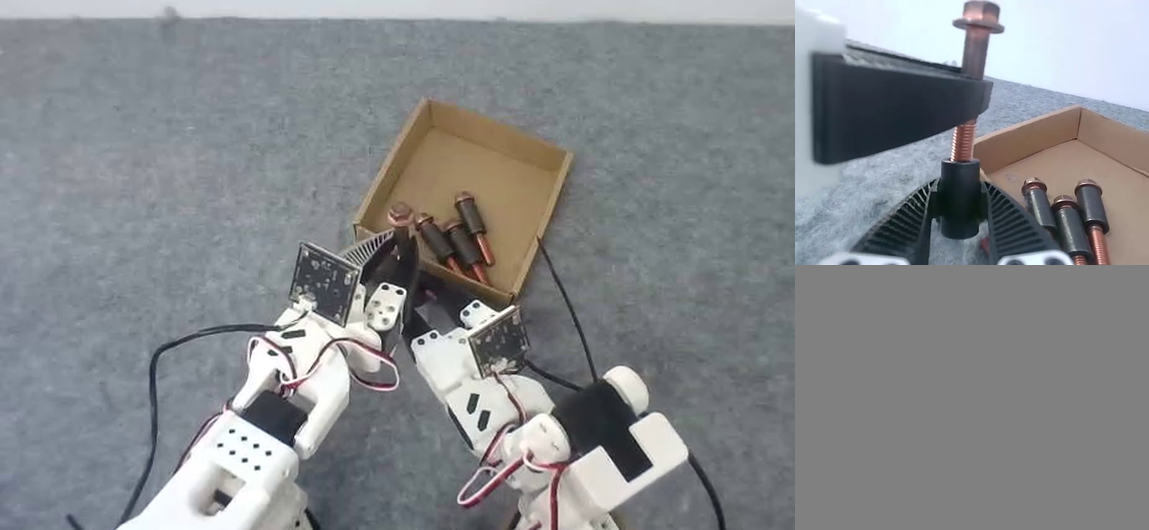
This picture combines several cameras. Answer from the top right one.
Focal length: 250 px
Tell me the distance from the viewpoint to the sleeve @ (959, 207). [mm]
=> It's about 115 mm away.
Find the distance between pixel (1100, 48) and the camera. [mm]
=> About 359 mm from the camera.
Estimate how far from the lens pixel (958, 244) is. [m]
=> Somewhere near 0.182 m.
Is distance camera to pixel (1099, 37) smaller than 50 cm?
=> Yes.
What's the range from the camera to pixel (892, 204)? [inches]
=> Its depth is about 8.3 in.
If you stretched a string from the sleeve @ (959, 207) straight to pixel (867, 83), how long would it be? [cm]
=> Roughly 7.4 cm in a straight line.
